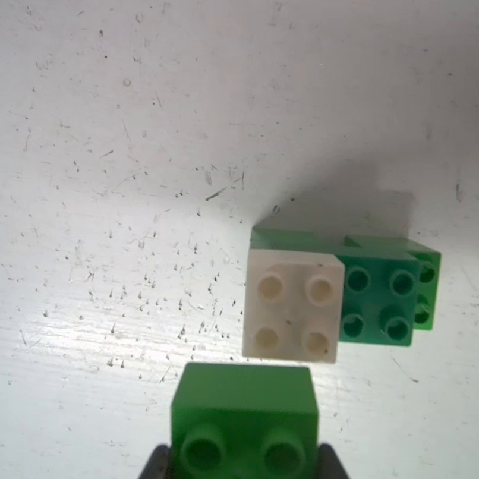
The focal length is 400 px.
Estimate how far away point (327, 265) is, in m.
0.13
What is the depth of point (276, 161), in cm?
19.9
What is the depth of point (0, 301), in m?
0.21
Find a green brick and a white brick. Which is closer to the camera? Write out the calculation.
Green brick: pixel (245, 454), depth ~ 8.4 cm
White brick: pixel (289, 305), depth ~ 13.3 cm
Depths: 8.4 < 13.3
Answer: green brick
